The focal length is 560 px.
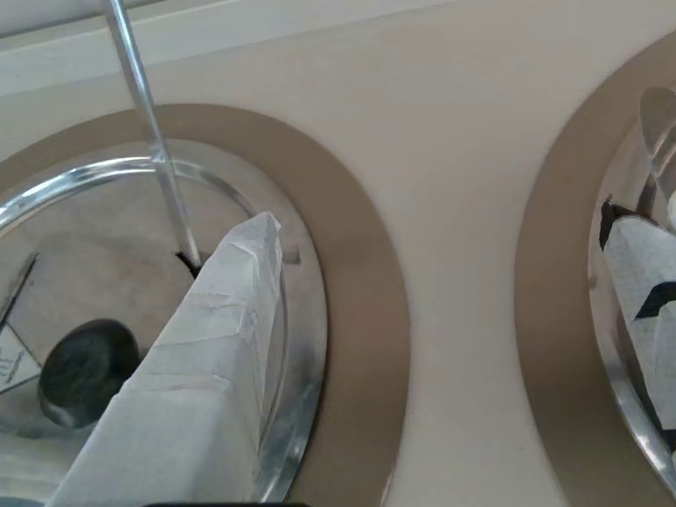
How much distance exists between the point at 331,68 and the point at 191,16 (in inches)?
3.40

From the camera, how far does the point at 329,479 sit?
0.198 m

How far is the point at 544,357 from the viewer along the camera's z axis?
0.628ft

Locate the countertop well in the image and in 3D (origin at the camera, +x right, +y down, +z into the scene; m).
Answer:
(566, 285), at (0.085, 0.012, 0.201)

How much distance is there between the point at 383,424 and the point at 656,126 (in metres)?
0.161

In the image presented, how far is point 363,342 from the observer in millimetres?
221

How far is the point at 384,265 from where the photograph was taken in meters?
0.235

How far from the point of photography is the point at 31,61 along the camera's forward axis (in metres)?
0.360

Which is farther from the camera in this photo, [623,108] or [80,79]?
[80,79]

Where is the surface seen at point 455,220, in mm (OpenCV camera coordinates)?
(50, -14, 234)

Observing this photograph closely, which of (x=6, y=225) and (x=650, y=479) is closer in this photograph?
(x=650, y=479)

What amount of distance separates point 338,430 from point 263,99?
0.591 feet

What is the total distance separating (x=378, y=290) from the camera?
23.0cm

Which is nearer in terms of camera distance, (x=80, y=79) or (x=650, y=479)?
(x=650, y=479)

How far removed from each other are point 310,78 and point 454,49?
7.7 cm

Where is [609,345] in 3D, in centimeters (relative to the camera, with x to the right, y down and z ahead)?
(9.4, 3.2, 18.5)

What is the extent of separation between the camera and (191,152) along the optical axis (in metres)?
0.296

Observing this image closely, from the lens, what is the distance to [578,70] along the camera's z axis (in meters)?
0.251
